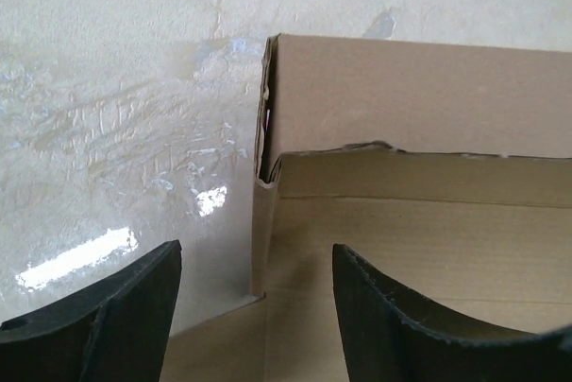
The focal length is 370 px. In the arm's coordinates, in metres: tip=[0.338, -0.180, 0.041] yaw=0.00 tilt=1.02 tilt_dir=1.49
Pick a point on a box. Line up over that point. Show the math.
Box: at (374, 110)
Spot straight below the gripper: (249, 252)
Offset right in the picture: about 0.025 m
Offset up in the picture: about 0.036 m
Picture right, in the arm's axes = (cos(yaw), sin(yaw)) = (cos(0.00), sin(0.00)) = (1.000, 0.000)
Picture up, in the arm's axes = (-sin(yaw), cos(yaw)) = (0.000, 1.000)
Move = offset right * picture right + offset up * picture up = 0.025 * (1.000, 0.000) + 0.036 * (0.000, 1.000) = (0.025, 0.036) m
Goal = tip + move = (0.338, -0.180) + (0.025, 0.036) = (0.363, -0.144) m
Length of the move = sqrt(0.025^2 + 0.036^2) = 0.044 m
Lined up to begin with (within 0.02 m)? 0.044 >= 0.02, so no
